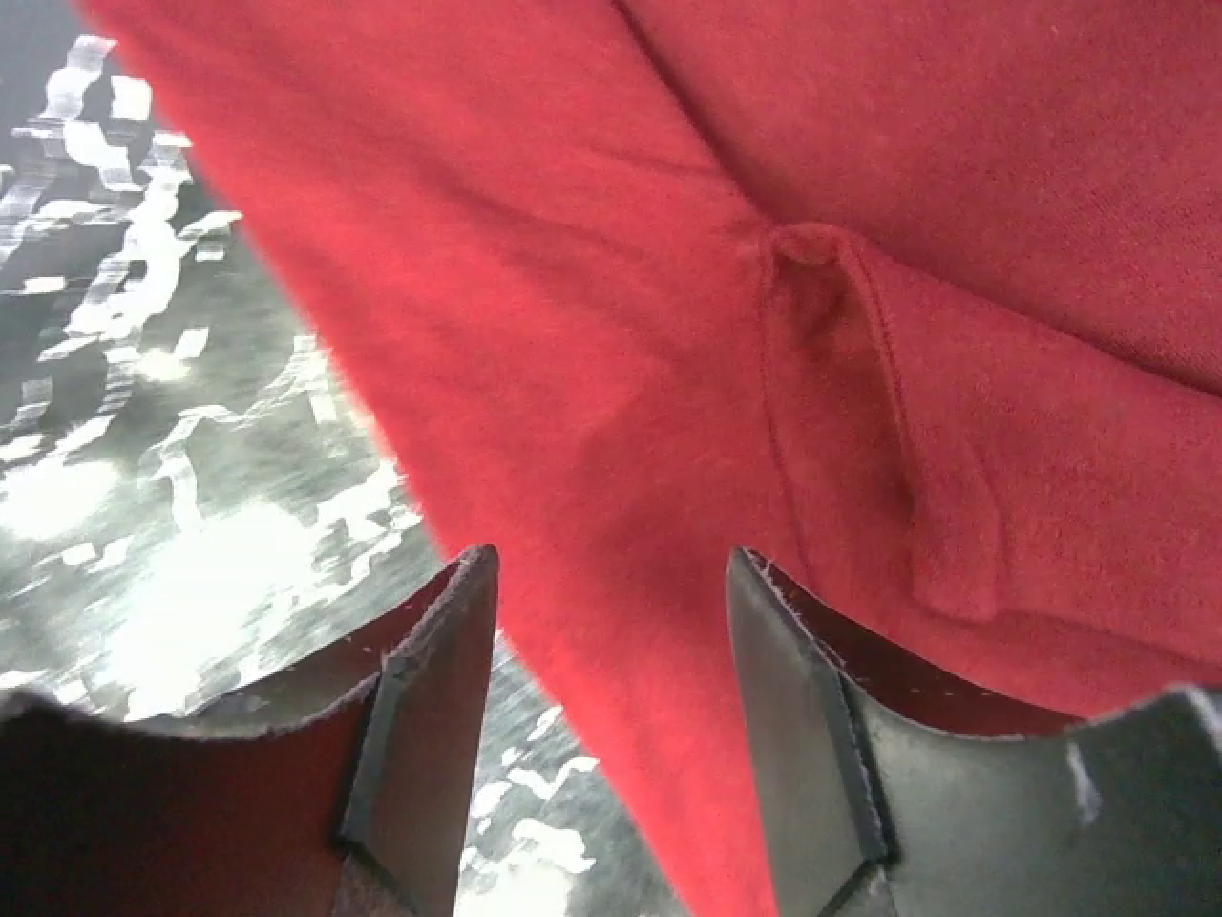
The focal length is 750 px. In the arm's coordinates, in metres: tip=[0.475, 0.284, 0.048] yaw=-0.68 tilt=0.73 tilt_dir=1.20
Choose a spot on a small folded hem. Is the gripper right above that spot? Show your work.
Small folded hem: pixel (841, 383)
Where the gripper would land: (649, 521)
Offset right in the picture: about 0.043 m
Offset up in the picture: about 0.034 m
Picture right, in the arm's axes = (cos(yaw), sin(yaw)) = (cos(-0.68), sin(-0.68)) = (0.778, -0.629)
Picture up, in the arm's axes = (-sin(yaw), cos(yaw)) = (0.629, 0.778)
Move = offset right * picture right + offset up * picture up = 0.043 * (0.778, -0.629) + 0.034 * (0.629, 0.778) = (0.055, -0.001) m
Goal = tip + move = (0.475, 0.284) + (0.055, -0.001) = (0.530, 0.283) m
Length of the move = sqrt(0.055^2 + (-0.001)^2) = 0.055 m
Lined up (within 0.02 m)? 0.055 >= 0.02, so no
